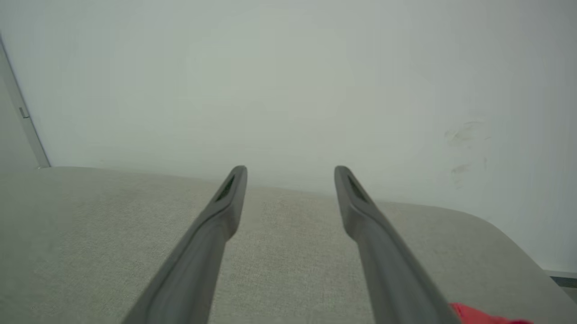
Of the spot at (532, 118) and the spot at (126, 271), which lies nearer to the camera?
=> The spot at (126, 271)
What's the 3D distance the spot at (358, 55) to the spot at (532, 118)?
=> 16.7 inches
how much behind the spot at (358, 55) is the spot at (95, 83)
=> 6.0 inches
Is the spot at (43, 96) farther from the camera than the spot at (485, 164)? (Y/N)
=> Y
